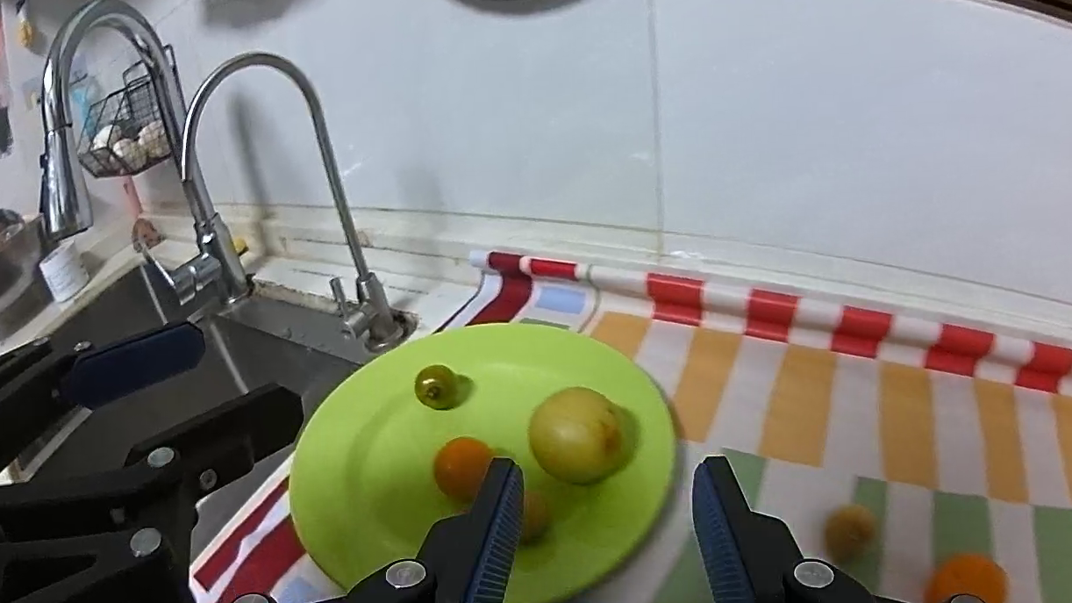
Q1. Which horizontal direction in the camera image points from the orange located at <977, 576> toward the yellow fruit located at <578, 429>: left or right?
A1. Left

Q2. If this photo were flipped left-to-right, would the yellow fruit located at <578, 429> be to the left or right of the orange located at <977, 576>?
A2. Right

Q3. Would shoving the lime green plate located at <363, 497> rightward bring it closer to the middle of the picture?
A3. Yes

